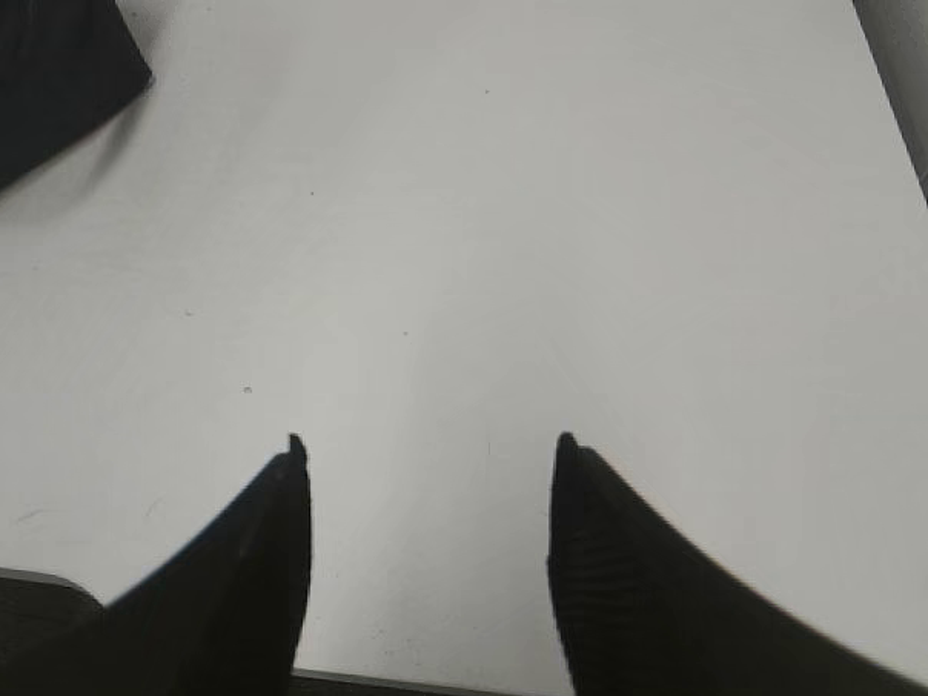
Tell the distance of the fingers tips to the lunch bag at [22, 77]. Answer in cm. ~39.1 cm
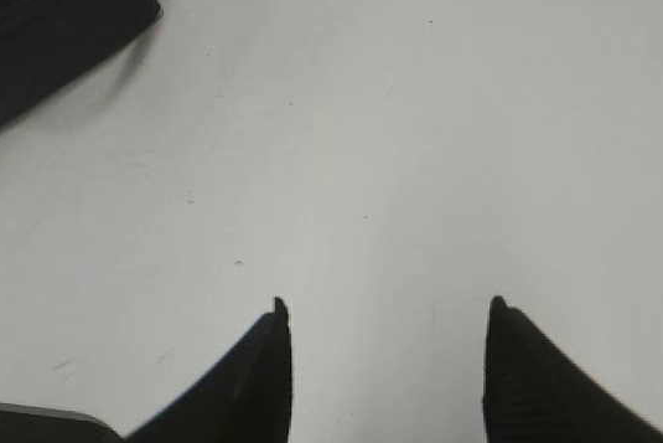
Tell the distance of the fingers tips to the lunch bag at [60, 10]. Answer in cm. ~39.4 cm
